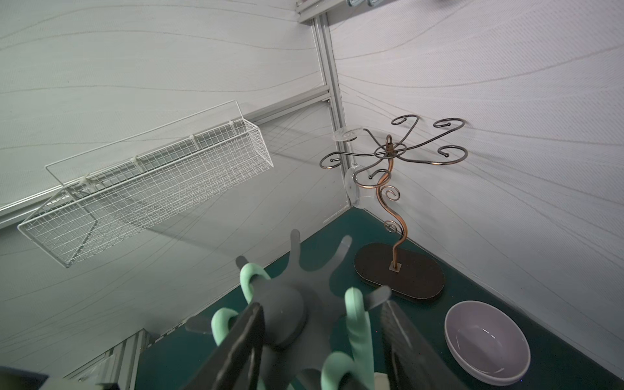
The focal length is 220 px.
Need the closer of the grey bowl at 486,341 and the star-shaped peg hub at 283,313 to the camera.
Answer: The star-shaped peg hub is nearer the lens.
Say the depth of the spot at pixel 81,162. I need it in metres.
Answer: The spot at pixel 81,162 sits about 0.425 metres away.
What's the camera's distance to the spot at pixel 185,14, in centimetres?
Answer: Maybe 43.7 centimetres.
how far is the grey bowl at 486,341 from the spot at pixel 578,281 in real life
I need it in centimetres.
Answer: Roughly 17.1 centimetres in a straight line.
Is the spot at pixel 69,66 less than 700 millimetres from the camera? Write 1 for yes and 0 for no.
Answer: 1
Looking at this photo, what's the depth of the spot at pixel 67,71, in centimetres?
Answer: Roughly 38.0 centimetres from the viewpoint.
